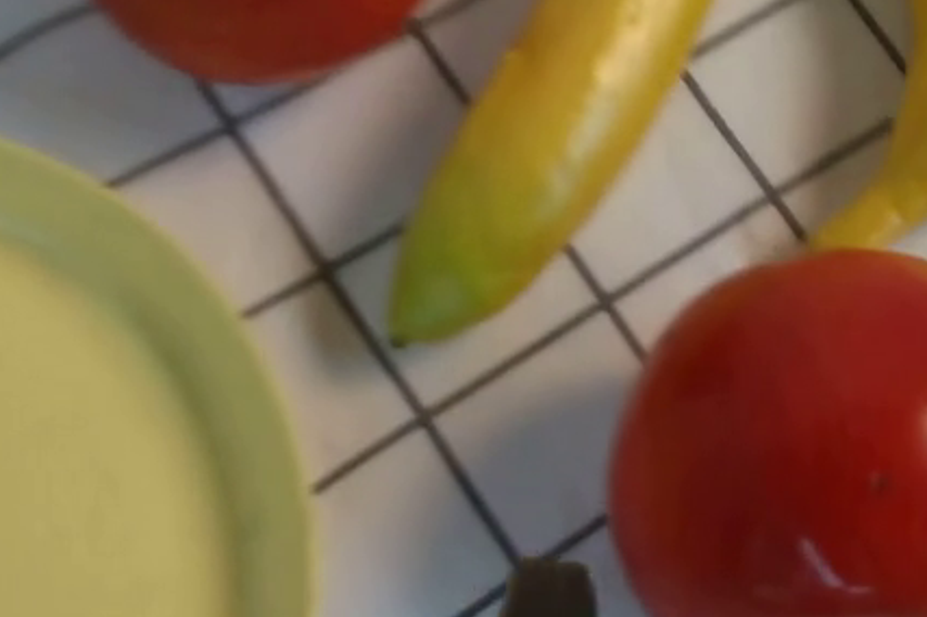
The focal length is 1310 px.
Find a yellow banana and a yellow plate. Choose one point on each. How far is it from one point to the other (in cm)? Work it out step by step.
Yellow banana: pixel (561, 116), depth ≈ 25.7 cm
Yellow plate: pixel (64, 561), depth ≈ 26.6 cm
Offset across the image ≈ 13.3 cm
Depth offset = 26.6 - 25.7 = 0.9 cm
Straight-line distance = √(offset across the image² + depth offset²) = √(13.3² + 0.9²) = 13.3 cm
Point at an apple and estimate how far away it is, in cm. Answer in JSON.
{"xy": [836, 496], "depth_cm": 20.3}
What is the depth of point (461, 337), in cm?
28.1
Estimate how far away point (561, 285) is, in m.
0.286
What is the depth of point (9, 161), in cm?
27.0
